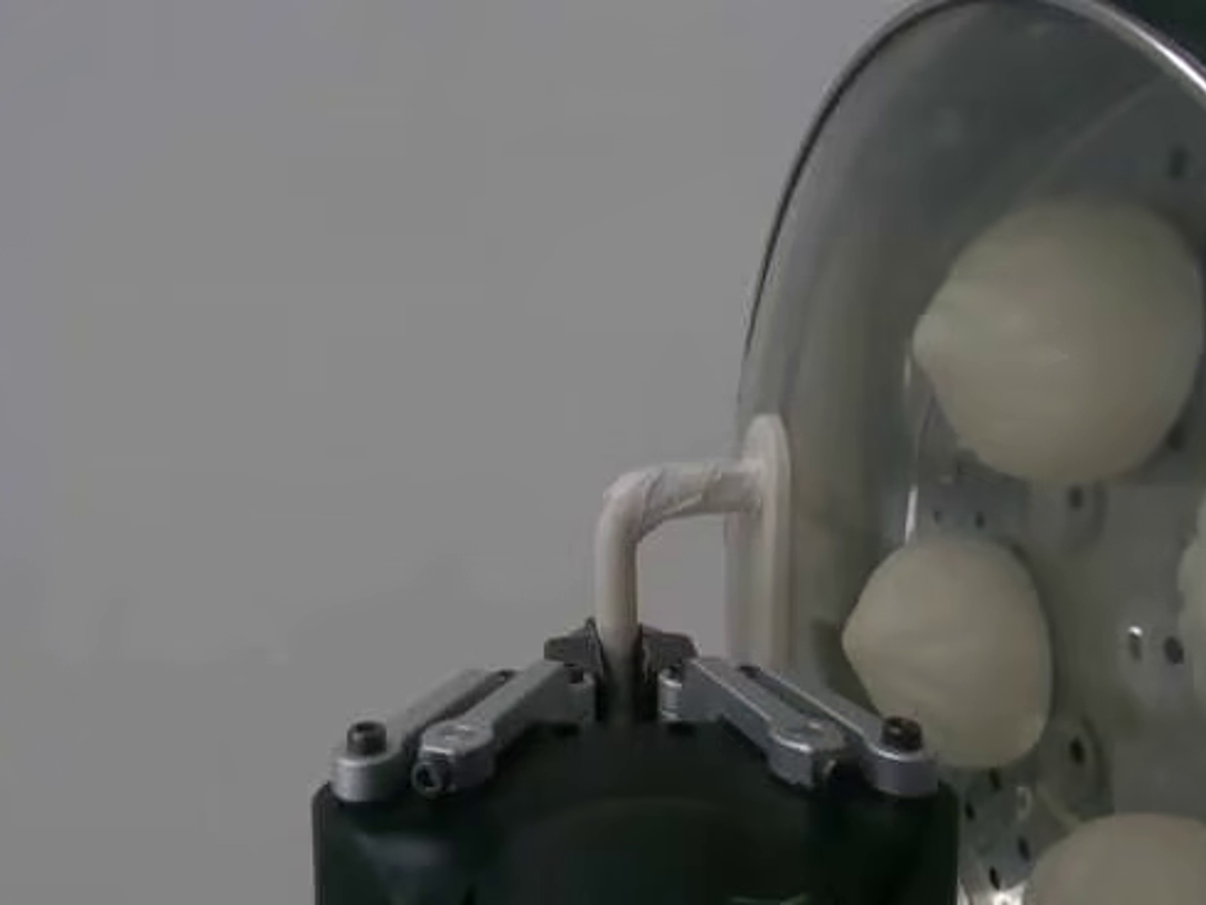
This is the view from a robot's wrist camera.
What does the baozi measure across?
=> 66 millimeters.
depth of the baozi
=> 199 millimeters.
